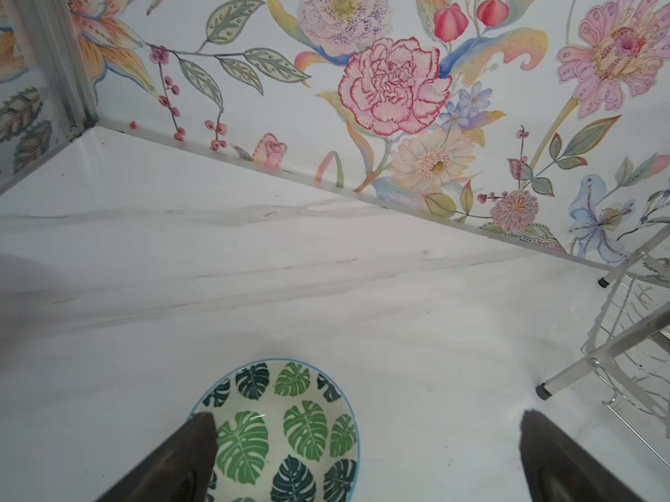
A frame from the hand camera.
Estimate the distance from the camera to point (44, 231).
a) 36 centimeters
b) 23 centimeters
Answer:
a)
Can you see whether point (6, 226) or point (175, 469) is farther from the camera?
a) point (175, 469)
b) point (6, 226)
Answer:
b)
Is point (62, 232) at less than 20 centimeters from the camera?
a) No
b) Yes
Answer:
a)
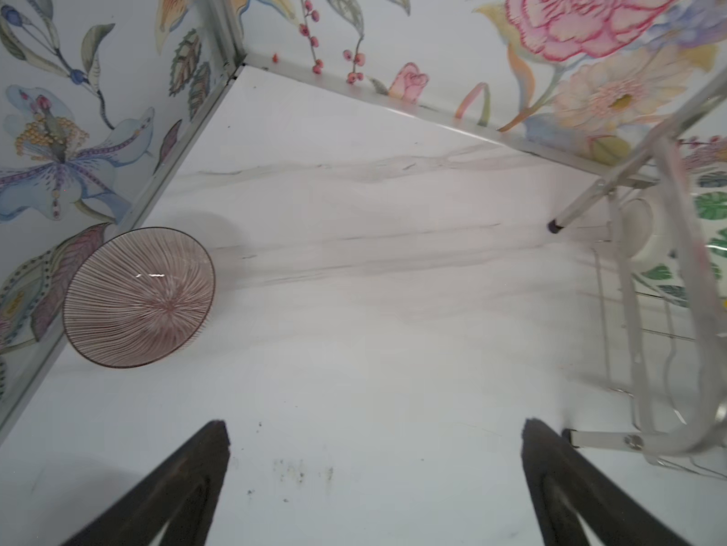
Estimate the distance from the camera to point (616, 144).
a) 43 centimeters
b) 28 centimeters
c) 13 centimeters
d) 19 centimeters
Answer:
a)
Can you see whether point (211, 120) or point (619, 475) is farther from the camera?
a) point (211, 120)
b) point (619, 475)
Answer:
a)
Is point (74, 216) at less than 20 centimeters from the camera?
a) Yes
b) No
Answer:
b)
